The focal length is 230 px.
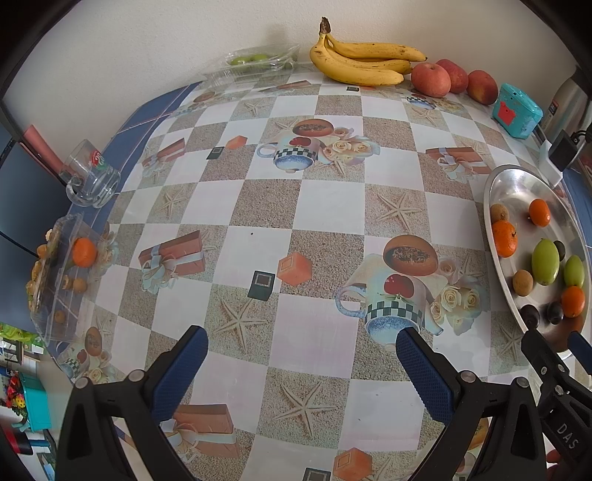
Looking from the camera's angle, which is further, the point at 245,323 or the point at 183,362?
the point at 245,323

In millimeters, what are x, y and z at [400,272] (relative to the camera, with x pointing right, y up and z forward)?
(85, -10, 179)

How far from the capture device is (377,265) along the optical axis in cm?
18.5

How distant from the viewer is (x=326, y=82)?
0.306 metres

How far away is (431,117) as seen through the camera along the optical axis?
245mm

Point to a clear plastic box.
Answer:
(56, 270)

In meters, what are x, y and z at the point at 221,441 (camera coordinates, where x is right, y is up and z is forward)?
(-0.067, -0.156, 0.141)

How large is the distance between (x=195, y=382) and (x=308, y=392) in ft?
0.328

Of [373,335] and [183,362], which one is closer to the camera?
[183,362]

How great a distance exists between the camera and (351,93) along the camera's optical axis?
27.9cm

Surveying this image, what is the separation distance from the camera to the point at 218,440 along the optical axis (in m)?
0.142

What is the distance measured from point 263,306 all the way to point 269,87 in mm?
379

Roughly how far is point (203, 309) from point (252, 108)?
30.0cm

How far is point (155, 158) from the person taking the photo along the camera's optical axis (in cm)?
29.4

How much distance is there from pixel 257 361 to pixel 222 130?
30.8 centimetres

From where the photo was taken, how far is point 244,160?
25.3 centimetres

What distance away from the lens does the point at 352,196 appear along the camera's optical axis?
0.213 metres

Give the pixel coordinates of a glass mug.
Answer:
[91,174]
